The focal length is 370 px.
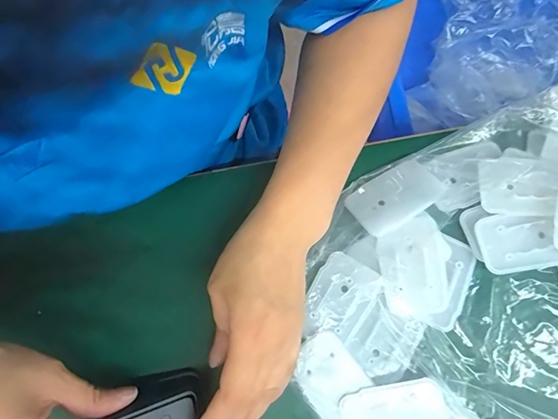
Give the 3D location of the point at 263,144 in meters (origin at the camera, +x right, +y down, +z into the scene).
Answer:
(-0.016, -0.064, 0.368)

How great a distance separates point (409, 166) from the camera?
306 mm

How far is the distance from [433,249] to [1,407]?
0.282m

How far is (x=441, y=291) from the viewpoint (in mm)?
281

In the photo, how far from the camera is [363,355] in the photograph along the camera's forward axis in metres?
0.281

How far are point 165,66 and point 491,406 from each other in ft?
0.996

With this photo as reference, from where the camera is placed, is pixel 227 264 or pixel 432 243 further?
pixel 432 243

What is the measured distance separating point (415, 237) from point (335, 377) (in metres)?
0.117

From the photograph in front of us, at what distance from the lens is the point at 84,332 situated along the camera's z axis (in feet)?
0.929

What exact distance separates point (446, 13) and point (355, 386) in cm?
61.8

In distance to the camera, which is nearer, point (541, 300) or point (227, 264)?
point (227, 264)

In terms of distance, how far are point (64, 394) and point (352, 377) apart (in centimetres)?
18.8

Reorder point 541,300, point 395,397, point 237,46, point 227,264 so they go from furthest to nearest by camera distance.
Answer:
point 541,300 > point 395,397 > point 227,264 > point 237,46

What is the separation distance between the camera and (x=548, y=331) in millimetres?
292

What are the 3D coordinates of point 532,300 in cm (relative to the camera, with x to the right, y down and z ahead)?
(18.9, 6.8, 29.4)

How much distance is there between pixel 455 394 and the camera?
26.8 cm

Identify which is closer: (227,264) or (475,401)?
(227,264)

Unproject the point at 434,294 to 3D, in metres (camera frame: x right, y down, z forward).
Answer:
(0.113, 0.061, 0.280)

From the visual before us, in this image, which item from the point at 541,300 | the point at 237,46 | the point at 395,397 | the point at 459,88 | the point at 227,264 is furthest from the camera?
the point at 459,88

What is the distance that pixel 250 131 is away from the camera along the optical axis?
0.365m

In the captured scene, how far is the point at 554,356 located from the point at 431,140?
0.604 ft

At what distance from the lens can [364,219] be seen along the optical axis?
0.293 m

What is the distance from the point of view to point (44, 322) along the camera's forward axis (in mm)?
277
